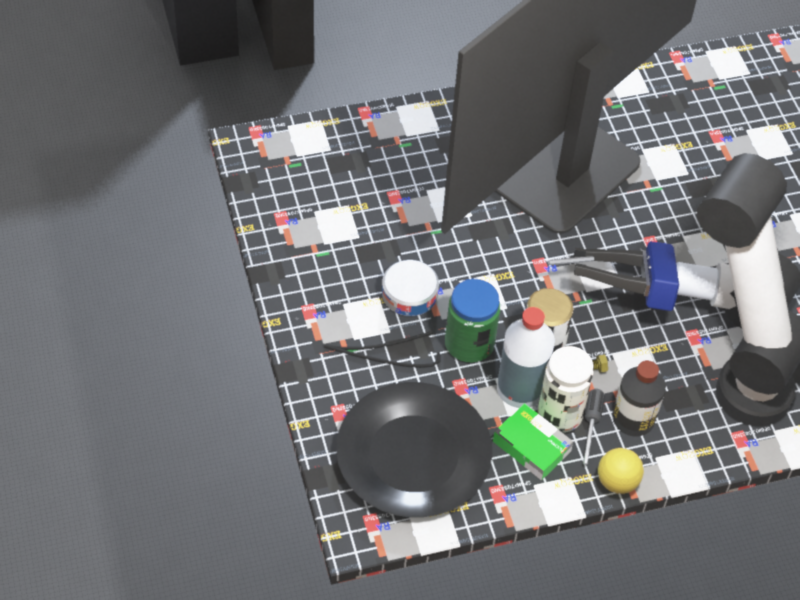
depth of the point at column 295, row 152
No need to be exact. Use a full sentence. From the lens, the point at column 295, row 152 is about 268 cm away.
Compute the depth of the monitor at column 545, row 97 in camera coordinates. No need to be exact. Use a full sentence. The monitor at column 545, row 97 lies at roughly 243 cm from the camera.
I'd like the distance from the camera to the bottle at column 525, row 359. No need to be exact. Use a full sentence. The range from the camera to the bottle at column 525, row 359 is 231 cm.
